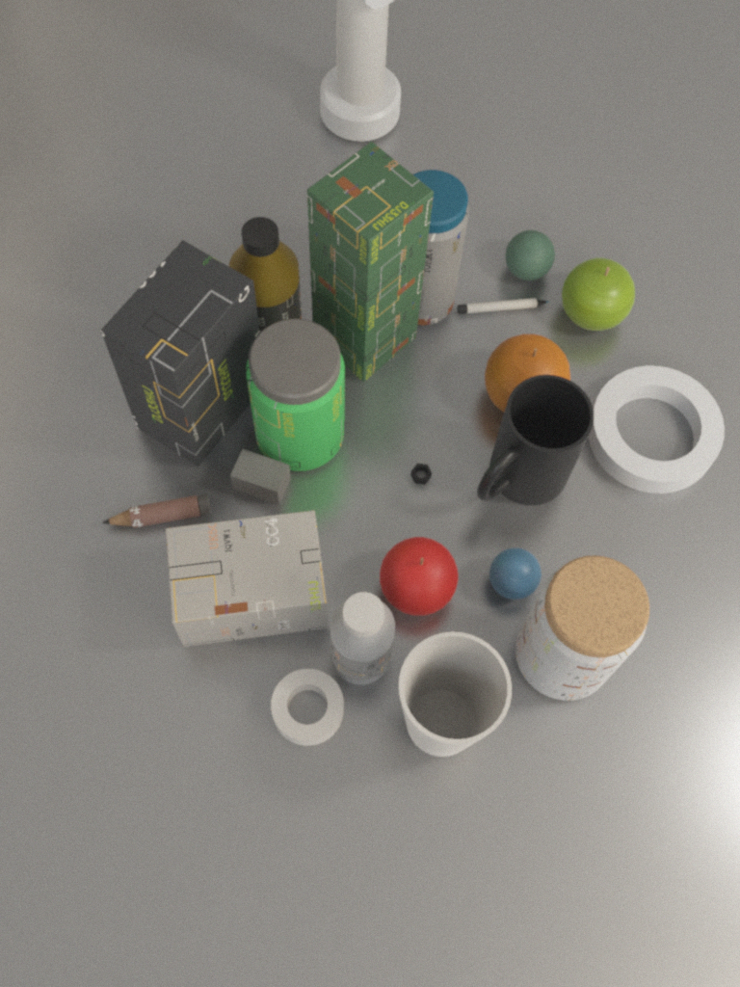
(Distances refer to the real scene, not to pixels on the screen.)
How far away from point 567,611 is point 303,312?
41.3cm

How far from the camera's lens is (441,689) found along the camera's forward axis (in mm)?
864

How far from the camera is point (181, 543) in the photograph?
2.761ft

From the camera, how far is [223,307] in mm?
821

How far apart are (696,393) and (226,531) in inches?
17.20

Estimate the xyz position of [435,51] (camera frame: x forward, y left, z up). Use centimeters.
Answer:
(115.1, -7.0, 47.4)

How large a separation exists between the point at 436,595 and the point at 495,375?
8.13 inches

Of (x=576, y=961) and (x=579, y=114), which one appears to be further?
(x=579, y=114)

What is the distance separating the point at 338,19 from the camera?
0.993 meters

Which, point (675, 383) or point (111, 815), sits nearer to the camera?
point (111, 815)

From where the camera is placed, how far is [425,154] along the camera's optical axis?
109.3 cm

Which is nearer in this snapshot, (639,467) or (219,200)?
(639,467)

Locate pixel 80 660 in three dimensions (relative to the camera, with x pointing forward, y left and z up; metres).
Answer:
(0.871, 0.235, -0.136)

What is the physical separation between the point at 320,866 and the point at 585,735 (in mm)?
232

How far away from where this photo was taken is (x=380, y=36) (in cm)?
100.1

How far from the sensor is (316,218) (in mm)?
833

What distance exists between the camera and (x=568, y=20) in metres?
1.175
